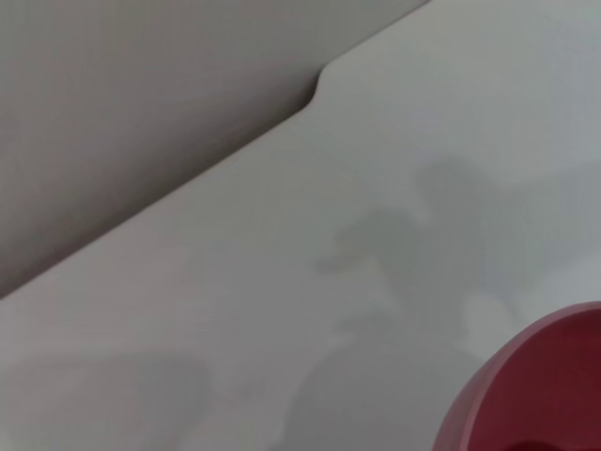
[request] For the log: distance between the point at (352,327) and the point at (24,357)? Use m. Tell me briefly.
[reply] Straight line: 0.176 m.
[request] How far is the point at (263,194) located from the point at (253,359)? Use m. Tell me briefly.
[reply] Estimated: 0.116 m.
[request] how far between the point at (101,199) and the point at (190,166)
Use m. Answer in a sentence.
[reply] My estimate is 0.072 m.
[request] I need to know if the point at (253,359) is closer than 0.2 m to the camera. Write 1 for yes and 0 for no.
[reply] 0
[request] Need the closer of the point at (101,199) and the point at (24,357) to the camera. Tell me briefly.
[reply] Should be the point at (24,357).
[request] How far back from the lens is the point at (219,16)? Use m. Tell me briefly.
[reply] Estimated at 0.342 m.
